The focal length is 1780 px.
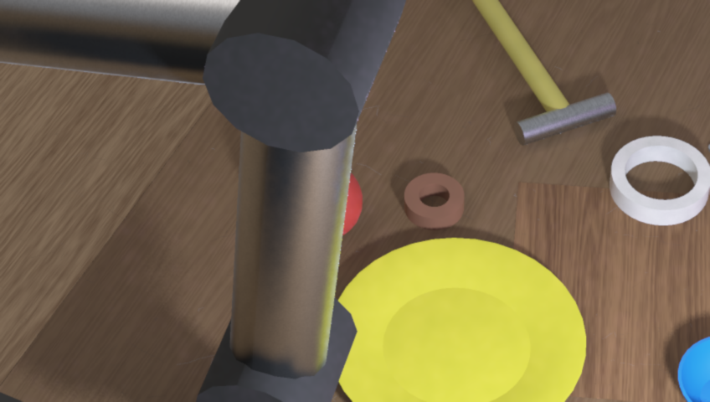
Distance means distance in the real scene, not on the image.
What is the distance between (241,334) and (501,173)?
1.759 feet

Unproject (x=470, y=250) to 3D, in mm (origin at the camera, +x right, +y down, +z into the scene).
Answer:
(118, 51, 1806)

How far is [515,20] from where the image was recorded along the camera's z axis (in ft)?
6.72

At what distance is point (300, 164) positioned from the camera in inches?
49.15

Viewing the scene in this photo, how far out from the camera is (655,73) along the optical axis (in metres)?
1.99

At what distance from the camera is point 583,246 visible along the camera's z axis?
1.83 meters

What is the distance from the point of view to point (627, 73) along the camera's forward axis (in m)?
1.99

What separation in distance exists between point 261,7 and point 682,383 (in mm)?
709

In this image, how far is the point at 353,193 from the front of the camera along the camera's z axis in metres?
1.80

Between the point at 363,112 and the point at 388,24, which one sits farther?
the point at 363,112

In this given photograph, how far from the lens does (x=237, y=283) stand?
1.40 metres

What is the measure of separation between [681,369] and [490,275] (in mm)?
222

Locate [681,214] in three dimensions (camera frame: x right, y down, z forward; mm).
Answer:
(336, 14, 1833)

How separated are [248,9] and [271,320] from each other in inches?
12.83

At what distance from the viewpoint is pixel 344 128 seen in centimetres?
117.5

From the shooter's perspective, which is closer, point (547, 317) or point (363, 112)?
point (547, 317)

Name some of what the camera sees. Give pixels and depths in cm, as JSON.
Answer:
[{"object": "plate", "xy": [461, 327], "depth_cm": 175.7}]
